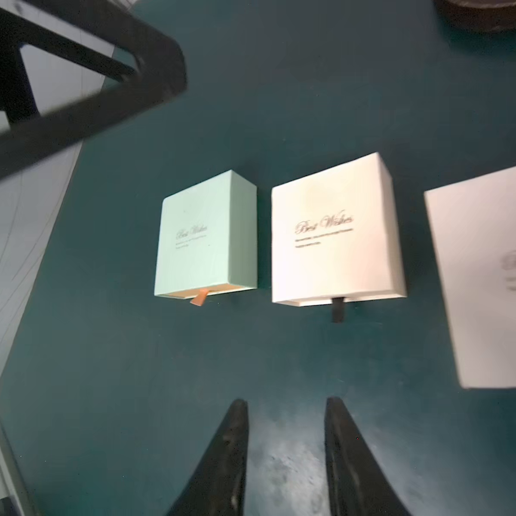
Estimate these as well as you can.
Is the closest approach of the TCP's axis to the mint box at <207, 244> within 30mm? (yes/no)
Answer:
No
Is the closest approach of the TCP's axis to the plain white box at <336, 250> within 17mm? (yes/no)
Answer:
No
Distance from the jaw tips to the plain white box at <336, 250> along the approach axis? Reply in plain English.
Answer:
The forward offset of the plain white box at <336, 250> from the gripper's fingertips along the tool axis is 101mm.
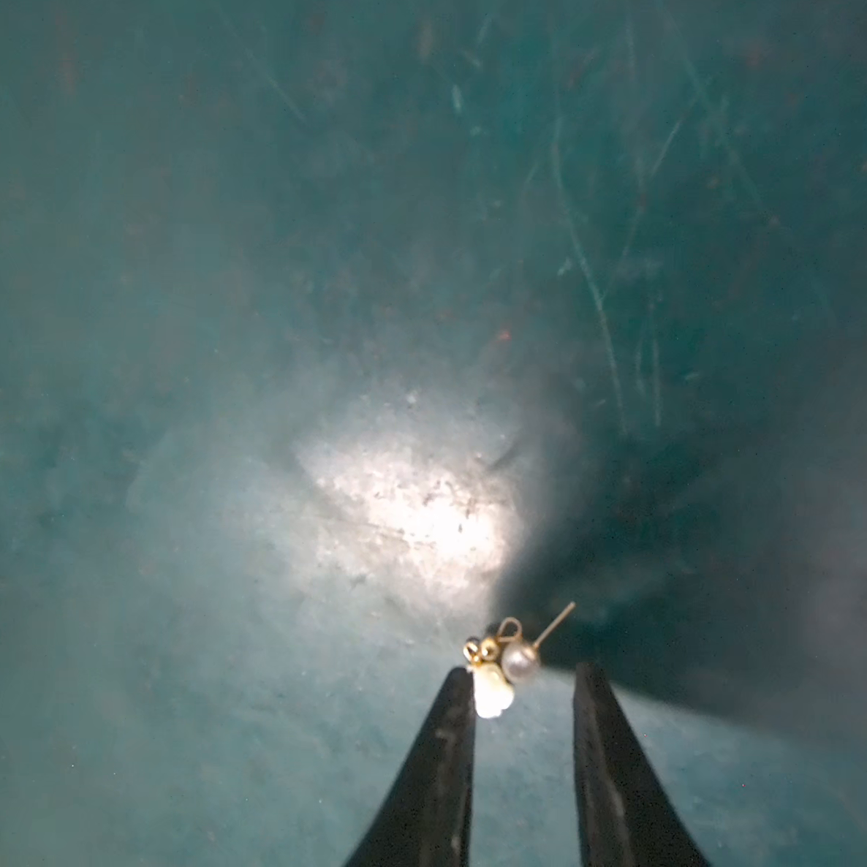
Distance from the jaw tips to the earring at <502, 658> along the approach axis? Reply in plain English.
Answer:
The forward offset of the earring at <502, 658> from the gripper's fingertips along the tool axis is 12mm.
